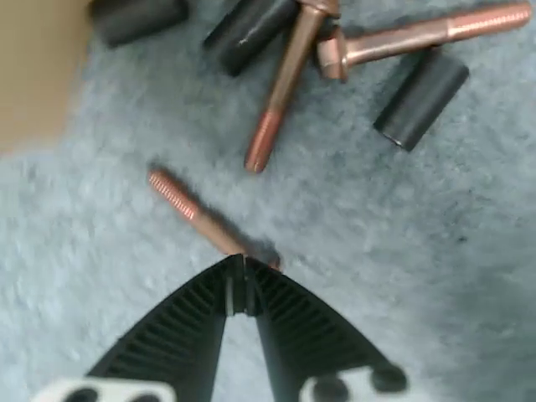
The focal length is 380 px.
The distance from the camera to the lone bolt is seventeen centimetres.
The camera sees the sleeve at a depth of fourteen centimetres.
